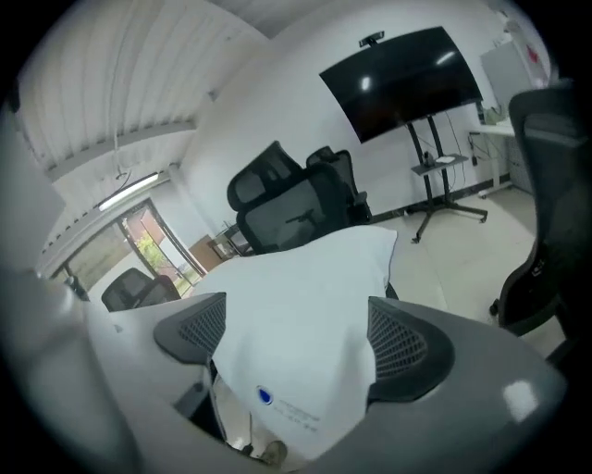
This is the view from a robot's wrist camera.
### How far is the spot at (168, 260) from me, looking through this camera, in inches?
104.1 in

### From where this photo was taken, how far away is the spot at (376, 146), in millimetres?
1166 mm

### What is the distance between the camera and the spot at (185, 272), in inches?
114.1 in

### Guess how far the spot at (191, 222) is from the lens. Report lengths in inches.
113.1 in

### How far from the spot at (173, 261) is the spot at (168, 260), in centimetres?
11.6 cm

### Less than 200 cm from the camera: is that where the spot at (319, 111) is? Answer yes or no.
yes

